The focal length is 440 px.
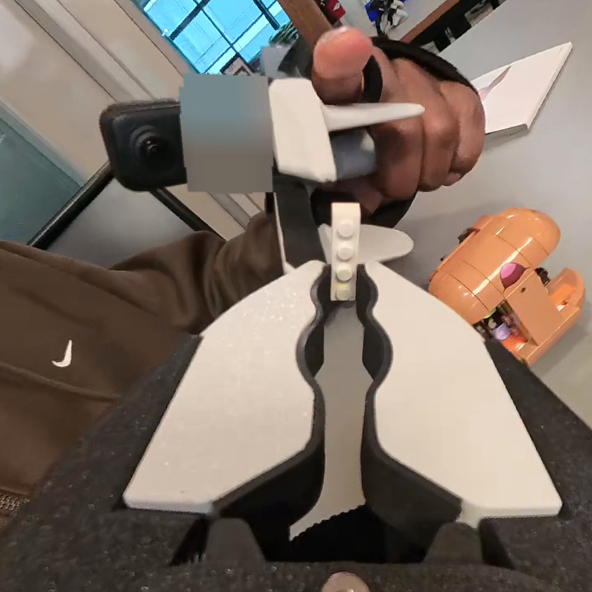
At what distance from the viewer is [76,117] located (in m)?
2.765

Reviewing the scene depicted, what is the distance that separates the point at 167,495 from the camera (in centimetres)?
6.7

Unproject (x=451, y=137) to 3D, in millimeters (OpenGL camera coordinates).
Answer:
(77, 77, -206)

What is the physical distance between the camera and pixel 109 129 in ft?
0.764

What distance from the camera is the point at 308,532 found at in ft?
0.721

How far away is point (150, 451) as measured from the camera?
73mm

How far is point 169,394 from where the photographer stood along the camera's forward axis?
8.4 cm

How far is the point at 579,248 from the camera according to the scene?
0.222m

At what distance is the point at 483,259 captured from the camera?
167 millimetres

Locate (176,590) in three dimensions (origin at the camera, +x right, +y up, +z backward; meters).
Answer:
(-0.013, -0.034, -0.052)

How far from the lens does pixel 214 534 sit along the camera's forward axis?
61 mm
